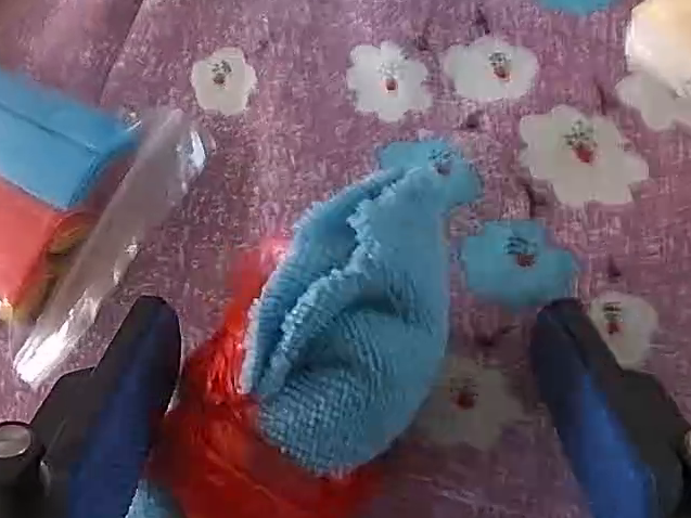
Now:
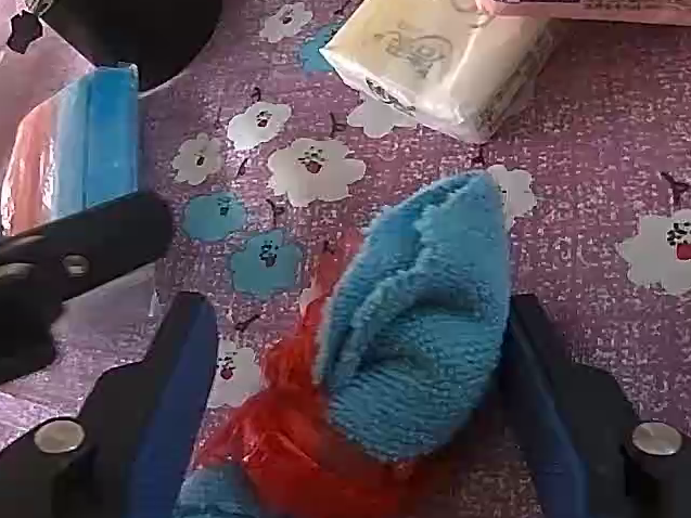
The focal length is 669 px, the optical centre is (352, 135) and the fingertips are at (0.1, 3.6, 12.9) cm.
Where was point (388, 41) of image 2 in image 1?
out of view
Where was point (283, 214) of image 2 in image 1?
[547, 206]
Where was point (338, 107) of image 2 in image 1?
[602, 73]
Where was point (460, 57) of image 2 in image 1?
out of view
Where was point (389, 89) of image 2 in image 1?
out of view
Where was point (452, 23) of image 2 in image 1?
out of view
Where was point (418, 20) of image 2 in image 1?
out of view
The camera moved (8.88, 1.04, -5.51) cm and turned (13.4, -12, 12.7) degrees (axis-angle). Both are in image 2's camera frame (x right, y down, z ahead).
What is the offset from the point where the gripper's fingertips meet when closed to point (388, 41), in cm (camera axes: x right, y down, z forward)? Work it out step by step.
In image 1: out of view, so can't triangulate
Depth: about 16.4 cm
Right of the camera = (x - centre x) * depth / focal length = (388 - 352) * 16.4 / 669 = 0.9 cm
Down from the camera = (y - centre y) * depth / focal length = (41 - 135) * 16.4 / 669 = -2.3 cm
Offset = (right, down, depth) - fingertips = (0.9, -2.3, 16.4) - (0.1, 3.6, 12.9) = (0.8, -5.9, 3.5) cm
Between the fingers? no
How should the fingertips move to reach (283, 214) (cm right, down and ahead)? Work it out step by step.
In image 1: (547, 206)
Lens distortion: small
Corrected for the turn = (547, 206) rotated by (-13.4, 12, -12.7) degrees = (757, 316)
Shift in x = 757 - 283 = 474 px
Pixels from centre = 757 - 352 = 405 px
Depth = (focal length * move right - pixels from centre * move ahead) / shift = (669 * 8.88 - 405 * (-5.51)) / 474 = (5940.72 - (-2231.55)) / 474 = 8172.27 / 474 = 17.2 cm
Right of the camera = (x - centre x) * depth / focal length = (283 - 352) * 17.2 / 669 = -1.8 cm
Down from the camera = (y - centre y) * depth / focal length = (214 - 135) * 17.2 / 669 = 2.0 cm
Offset = (right, down, depth) - fingertips = (-1.8, 2.0, 17.2) - (0.1, 3.6, 12.9) = (-1.9, -1.6, 4.3) cm
Between the fingers? no
